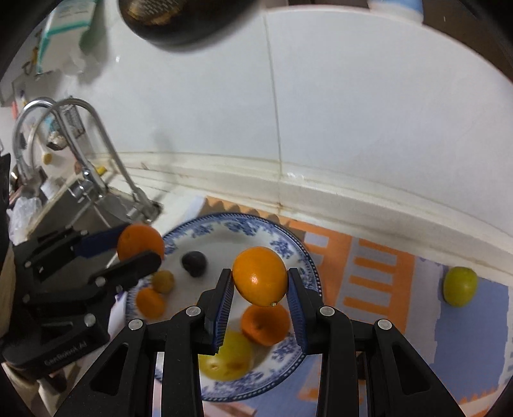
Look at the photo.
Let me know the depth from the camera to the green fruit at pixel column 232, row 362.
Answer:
112 mm
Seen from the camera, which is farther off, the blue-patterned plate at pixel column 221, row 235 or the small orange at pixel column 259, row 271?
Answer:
The blue-patterned plate
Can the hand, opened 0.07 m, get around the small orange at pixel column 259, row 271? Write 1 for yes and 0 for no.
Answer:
1
